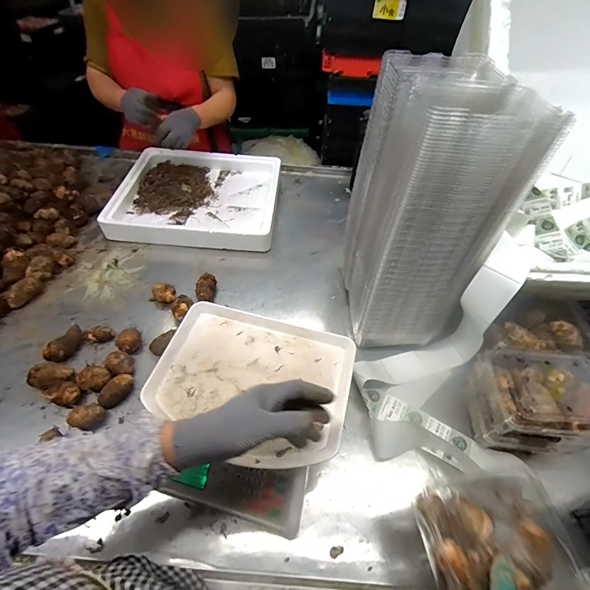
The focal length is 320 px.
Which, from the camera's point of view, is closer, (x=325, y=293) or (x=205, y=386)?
(x=205, y=386)

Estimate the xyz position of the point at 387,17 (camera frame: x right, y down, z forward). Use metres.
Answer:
(0.246, -0.741, 0.866)

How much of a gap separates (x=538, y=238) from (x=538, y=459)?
47.2 cm

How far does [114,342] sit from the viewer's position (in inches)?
26.66

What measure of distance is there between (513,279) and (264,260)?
0.56 meters

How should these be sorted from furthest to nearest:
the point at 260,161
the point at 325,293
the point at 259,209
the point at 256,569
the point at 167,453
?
the point at 260,161
the point at 259,209
the point at 325,293
the point at 256,569
the point at 167,453

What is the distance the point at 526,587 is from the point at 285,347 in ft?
1.31

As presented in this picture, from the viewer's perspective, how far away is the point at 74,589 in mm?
231

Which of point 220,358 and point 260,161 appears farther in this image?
point 260,161

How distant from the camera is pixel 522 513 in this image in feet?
1.36

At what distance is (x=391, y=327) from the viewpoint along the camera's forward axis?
62.5 cm

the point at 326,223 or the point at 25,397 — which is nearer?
the point at 25,397

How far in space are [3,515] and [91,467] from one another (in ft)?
0.24

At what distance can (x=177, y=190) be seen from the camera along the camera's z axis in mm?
984

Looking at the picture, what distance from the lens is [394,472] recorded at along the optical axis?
54.4cm

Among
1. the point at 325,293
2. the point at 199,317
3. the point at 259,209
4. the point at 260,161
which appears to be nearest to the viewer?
the point at 199,317

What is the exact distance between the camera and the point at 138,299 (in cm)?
76.0

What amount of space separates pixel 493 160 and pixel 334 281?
46.3 cm

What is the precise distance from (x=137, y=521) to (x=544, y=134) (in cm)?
74.5

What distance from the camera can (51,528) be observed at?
1.019 feet

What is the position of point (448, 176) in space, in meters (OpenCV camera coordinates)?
(0.191, -0.148, 0.402)

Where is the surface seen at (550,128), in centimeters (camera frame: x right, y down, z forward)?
(28.6, -18.6, 36.2)

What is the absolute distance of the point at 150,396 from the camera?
0.48m
